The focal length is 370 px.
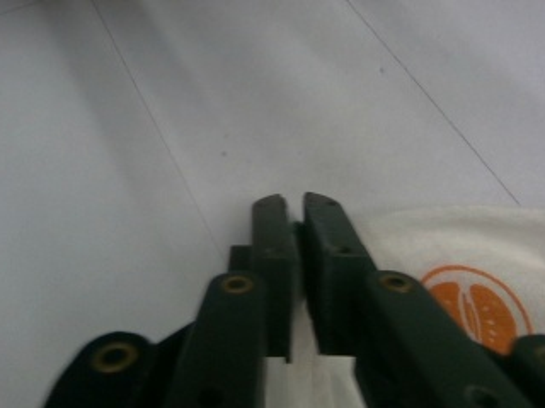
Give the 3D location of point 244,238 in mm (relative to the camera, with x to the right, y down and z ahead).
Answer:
(-9, 11, 112)

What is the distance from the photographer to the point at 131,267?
0.110 m

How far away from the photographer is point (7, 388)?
9.7 cm

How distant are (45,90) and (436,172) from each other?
0.461 feet

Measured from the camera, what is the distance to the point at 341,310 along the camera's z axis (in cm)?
7.6

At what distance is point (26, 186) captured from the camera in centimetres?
11.6

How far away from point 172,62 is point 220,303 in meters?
0.105

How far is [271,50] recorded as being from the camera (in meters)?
0.141

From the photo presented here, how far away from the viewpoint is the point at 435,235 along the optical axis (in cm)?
10.0

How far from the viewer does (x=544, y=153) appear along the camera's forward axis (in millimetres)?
131

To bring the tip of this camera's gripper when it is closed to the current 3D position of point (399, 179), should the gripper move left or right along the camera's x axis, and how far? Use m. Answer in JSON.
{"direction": "right", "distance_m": 0.038}

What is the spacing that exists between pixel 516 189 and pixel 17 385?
0.535 ft

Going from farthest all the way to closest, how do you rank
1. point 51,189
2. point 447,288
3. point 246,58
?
point 246,58 > point 51,189 > point 447,288

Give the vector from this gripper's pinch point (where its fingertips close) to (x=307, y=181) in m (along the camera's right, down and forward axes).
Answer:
(0.007, -0.016, 0.011)

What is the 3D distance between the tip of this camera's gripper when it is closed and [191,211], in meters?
0.031

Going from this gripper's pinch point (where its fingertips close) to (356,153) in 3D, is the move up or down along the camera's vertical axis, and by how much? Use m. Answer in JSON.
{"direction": "up", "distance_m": 0.026}

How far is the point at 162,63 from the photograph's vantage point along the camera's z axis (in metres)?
0.136

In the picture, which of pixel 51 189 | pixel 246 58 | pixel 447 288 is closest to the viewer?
pixel 447 288

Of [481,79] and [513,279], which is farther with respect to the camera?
[481,79]

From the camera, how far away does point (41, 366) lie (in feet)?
0.325

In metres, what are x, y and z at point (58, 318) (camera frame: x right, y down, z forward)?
(-0.062, 0.033, 0.104)

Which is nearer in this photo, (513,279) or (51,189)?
(513,279)

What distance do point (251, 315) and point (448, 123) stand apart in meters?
0.109

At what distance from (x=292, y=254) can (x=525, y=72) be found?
128 millimetres

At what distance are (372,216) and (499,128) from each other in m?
0.067

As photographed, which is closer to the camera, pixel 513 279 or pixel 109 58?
pixel 513 279

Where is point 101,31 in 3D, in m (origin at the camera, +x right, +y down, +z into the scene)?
(-0.066, -0.067, 0.139)
